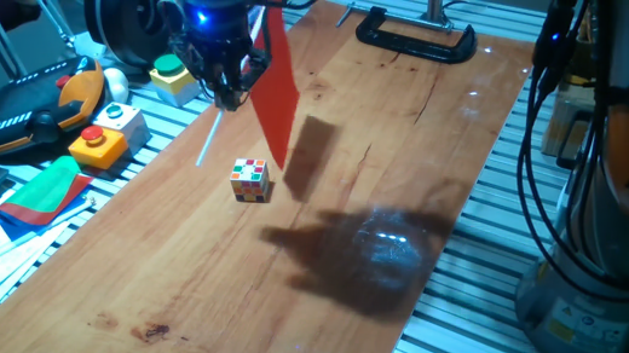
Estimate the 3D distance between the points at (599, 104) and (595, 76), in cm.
2.7
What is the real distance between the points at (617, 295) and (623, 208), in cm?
18.6
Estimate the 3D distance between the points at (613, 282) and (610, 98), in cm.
25.6
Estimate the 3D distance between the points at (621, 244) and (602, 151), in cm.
18.5
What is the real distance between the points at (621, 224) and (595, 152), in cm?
7.3
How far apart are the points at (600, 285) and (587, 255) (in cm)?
3.9
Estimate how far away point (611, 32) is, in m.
0.481
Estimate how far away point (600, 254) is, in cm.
66.4
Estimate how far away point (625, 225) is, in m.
0.533
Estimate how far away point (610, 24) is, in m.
0.480
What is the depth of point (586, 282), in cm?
68.0
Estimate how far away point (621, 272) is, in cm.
65.3
